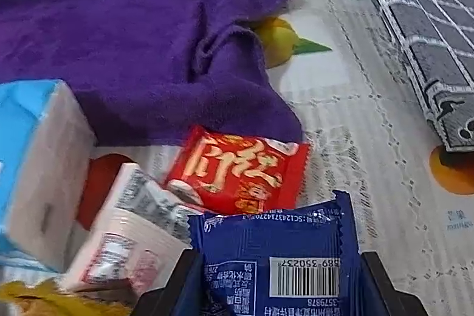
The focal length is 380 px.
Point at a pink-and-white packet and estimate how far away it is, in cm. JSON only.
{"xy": [132, 238], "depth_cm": 14.2}
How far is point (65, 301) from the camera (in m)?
0.102
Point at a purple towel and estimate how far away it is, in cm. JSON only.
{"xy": [103, 44], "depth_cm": 26.3}
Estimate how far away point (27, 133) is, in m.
0.136
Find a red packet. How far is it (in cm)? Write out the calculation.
Position in the image: (239, 171)
Edge pixels: (172, 166), (302, 184)
Apparent size = sqrt((302 - 172)^2 + (184 - 166)^2) = 131 px
Real size: about 6.4 cm
Depth = focal length * real size / apparent size = 380 * 6.4 / 131 = 18.6 cm
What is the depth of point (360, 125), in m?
0.223
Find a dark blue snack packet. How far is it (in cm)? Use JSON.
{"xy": [282, 281], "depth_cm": 10.2}
